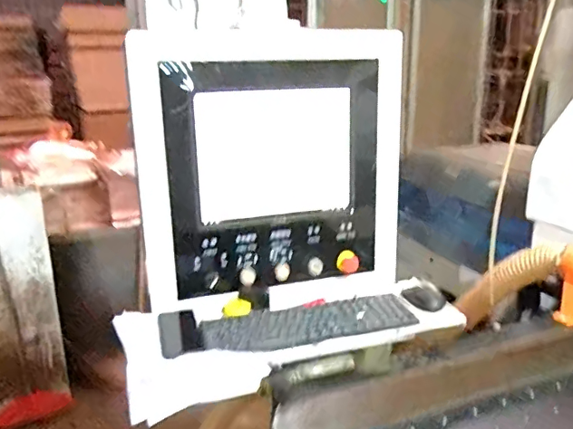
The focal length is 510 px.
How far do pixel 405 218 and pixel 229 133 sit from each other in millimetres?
1061

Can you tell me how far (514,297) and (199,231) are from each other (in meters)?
0.847

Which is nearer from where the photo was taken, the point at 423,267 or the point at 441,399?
the point at 441,399

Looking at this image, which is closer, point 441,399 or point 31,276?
point 441,399

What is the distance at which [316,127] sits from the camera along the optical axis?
3.707 ft

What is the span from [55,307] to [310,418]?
73.24 inches

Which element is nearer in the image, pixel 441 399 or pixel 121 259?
pixel 441 399

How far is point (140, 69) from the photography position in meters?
0.974

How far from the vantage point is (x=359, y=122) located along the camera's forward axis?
1145 mm

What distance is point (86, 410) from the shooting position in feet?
7.727

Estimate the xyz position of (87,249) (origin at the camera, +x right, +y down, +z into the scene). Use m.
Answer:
(-1.001, 0.176, 2.586)

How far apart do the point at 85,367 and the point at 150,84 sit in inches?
73.09

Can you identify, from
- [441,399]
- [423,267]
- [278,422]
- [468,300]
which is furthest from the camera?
[423,267]

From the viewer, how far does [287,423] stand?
91.2 cm

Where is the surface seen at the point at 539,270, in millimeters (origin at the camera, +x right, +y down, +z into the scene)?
(619, 136, 1256)

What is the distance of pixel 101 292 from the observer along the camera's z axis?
2.504 m

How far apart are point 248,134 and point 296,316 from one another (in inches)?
15.40

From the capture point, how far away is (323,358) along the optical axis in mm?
950

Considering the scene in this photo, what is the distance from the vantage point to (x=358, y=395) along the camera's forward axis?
96.4 centimetres

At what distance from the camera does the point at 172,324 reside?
1.075m

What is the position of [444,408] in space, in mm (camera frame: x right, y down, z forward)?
(308, 379, 1001)

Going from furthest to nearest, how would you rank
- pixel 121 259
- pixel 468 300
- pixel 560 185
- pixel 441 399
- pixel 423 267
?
pixel 121 259
pixel 423 267
pixel 468 300
pixel 560 185
pixel 441 399

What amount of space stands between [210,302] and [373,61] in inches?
24.78
